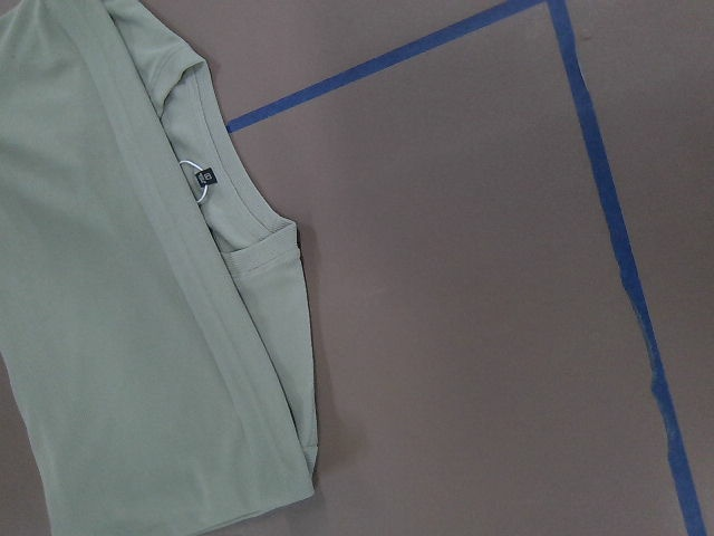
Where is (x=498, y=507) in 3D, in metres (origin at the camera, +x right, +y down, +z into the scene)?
(0.093, 0.161, 0.344)

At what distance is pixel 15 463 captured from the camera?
0.52m

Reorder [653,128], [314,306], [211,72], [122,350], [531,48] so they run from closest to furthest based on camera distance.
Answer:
[653,128] < [531,48] < [314,306] < [211,72] < [122,350]

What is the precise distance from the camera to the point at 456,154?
35.1 centimetres

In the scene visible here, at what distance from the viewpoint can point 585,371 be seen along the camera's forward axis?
0.32m

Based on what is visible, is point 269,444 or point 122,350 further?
point 122,350

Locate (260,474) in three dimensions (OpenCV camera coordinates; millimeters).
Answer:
(-77, 164, 407)

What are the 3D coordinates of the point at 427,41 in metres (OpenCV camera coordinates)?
(0.048, -0.155, 0.357)

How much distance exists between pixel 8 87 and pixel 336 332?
1.384 feet

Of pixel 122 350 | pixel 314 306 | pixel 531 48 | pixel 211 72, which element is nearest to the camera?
pixel 531 48

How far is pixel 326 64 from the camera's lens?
0.38 metres

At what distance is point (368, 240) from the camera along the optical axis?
0.37 m

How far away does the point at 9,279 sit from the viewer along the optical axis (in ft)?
1.67

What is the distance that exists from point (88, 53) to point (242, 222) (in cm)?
22.2

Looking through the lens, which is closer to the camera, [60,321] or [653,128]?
[653,128]

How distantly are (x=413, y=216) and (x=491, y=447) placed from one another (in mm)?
165

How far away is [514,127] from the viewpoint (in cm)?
33.7

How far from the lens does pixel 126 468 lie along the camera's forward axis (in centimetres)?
45.7

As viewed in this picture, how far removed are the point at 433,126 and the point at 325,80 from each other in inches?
3.57

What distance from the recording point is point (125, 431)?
0.46 m

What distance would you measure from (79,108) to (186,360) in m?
0.25

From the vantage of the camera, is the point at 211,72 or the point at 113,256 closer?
the point at 211,72

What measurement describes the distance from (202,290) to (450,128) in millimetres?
234
